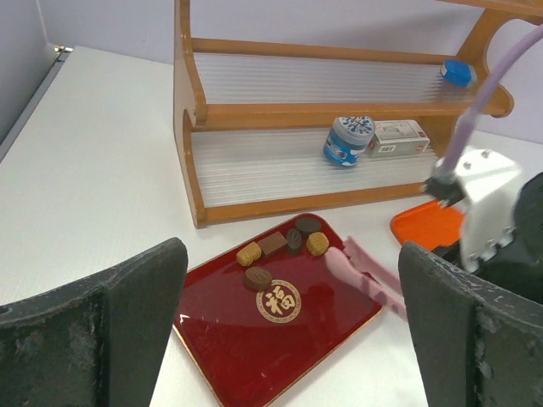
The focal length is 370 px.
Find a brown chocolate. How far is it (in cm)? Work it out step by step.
Location: (257, 277)
Endpoints: (243, 279), (271, 279)
Apparent size = 271 - 243 = 28 px
Real size ≈ 3.4 cm
Distance = focal length · real size / apparent size = 370 · 3.4 / 28 = 44.9 cm
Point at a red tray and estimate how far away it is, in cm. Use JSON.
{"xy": [255, 347], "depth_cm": 40.9}
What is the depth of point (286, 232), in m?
0.507
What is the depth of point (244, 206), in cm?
50.2
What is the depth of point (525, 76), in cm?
72.6
